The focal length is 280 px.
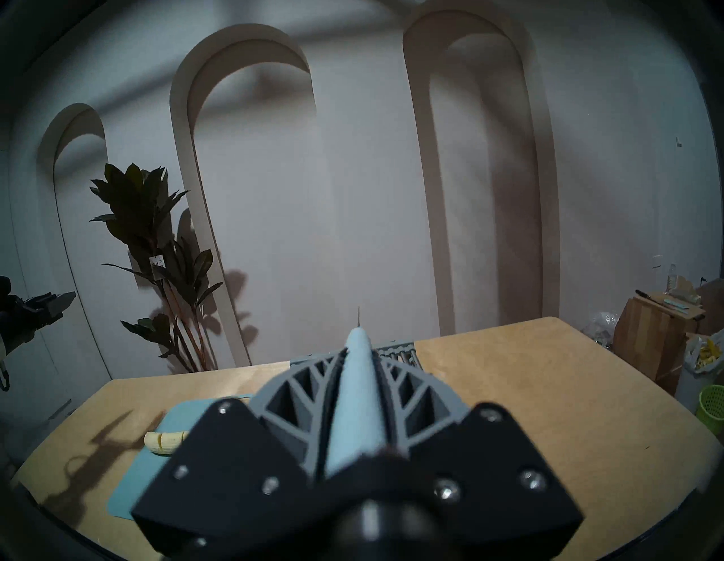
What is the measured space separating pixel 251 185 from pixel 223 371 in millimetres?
1298

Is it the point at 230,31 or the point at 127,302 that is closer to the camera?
the point at 230,31

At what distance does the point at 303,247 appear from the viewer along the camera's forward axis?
5.602 feet

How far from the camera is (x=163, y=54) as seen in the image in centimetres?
122.1

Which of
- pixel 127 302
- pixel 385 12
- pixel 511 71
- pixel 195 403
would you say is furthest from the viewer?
pixel 127 302

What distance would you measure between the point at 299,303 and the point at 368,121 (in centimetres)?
115.6

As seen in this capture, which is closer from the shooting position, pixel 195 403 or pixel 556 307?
pixel 195 403

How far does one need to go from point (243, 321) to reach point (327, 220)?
88.9 centimetres

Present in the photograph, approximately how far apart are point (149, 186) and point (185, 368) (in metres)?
1.019

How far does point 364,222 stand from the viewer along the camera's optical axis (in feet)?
4.885

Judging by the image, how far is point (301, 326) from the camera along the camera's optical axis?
1.841 meters

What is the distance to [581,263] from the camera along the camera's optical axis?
1537mm

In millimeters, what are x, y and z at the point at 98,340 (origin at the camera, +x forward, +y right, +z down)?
(1855, -2061, 469)

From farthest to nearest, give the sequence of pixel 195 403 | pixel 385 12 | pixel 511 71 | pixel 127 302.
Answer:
pixel 127 302, pixel 511 71, pixel 385 12, pixel 195 403

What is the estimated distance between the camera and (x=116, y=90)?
4.107ft

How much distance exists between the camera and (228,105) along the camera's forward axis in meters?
1.487

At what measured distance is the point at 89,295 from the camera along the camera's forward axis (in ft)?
5.750

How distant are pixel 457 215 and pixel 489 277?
460 mm

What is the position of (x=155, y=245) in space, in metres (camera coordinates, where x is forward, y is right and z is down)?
(1.375, -1.090, -0.195)

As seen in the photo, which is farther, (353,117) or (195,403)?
(353,117)

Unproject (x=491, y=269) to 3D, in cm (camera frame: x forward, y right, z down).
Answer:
(175.2, 87.2, -7.3)

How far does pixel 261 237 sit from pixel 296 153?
0.547 meters

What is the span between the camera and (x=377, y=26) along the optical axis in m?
1.238
